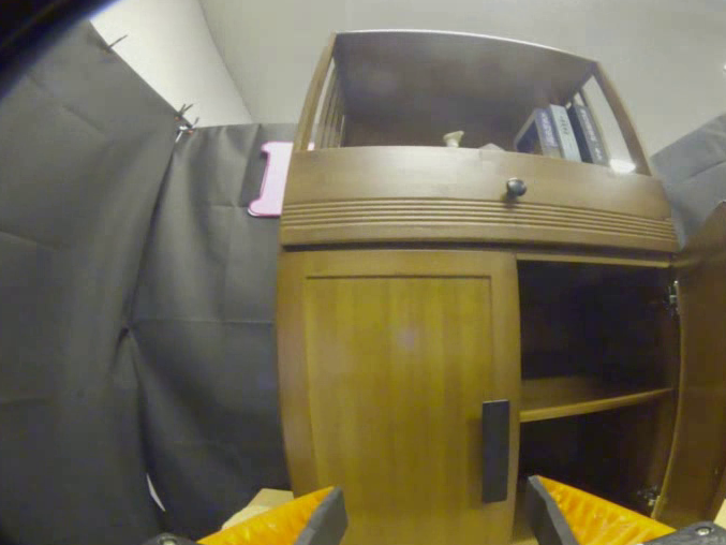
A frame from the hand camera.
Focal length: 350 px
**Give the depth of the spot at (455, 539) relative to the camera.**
343 millimetres

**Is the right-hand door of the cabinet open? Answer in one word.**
Yes

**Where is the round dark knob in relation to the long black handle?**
The round knob is above the long black handle, on the front of the drawer.

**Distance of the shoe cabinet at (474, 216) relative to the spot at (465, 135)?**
575 millimetres

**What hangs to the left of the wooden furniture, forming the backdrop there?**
Dark grey fabric hangs to the left of the furniture.

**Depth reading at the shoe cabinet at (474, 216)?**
425 millimetres

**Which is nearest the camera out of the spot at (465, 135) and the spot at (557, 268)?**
The spot at (557, 268)

